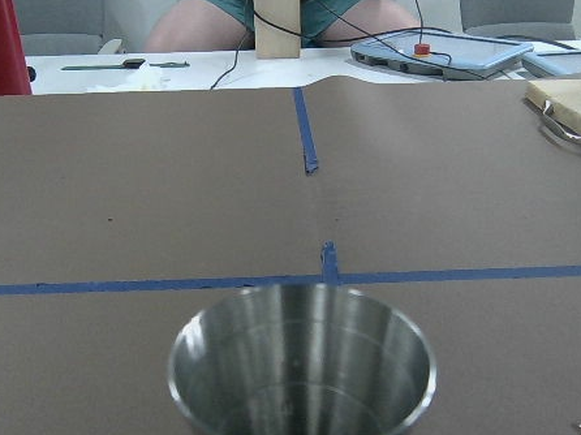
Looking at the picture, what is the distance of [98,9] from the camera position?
217.5 centimetres

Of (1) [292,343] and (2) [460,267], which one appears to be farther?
(2) [460,267]

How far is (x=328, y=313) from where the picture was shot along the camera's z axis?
0.434 ft

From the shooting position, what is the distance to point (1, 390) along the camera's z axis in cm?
27.1

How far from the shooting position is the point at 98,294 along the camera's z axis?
13.26 inches

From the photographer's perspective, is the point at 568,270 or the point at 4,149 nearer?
the point at 568,270

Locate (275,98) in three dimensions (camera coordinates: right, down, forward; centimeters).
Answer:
(-1.7, -13.0, 66.4)

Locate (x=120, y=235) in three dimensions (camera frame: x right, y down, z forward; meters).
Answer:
(-0.112, 0.012, 0.398)

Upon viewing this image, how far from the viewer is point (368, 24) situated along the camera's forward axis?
145.7 cm

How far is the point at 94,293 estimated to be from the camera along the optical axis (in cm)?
33.8

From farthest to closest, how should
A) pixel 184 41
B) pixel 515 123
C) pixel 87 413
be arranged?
pixel 184 41 → pixel 515 123 → pixel 87 413

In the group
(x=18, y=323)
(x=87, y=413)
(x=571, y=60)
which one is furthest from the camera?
(x=571, y=60)

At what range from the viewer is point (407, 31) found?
52.50 inches

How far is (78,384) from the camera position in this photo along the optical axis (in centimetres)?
27.3

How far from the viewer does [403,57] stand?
114.3cm

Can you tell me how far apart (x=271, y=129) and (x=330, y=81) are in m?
0.153

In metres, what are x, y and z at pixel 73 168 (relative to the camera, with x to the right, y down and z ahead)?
(-0.180, -0.041, 0.499)

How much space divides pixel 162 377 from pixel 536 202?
28.9 centimetres

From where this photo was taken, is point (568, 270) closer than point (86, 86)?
Yes

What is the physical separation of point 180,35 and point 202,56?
12.6 cm

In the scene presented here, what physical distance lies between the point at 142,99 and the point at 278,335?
23.02 inches

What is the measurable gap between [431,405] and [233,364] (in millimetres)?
155

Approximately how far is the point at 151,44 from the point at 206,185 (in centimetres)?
104.4
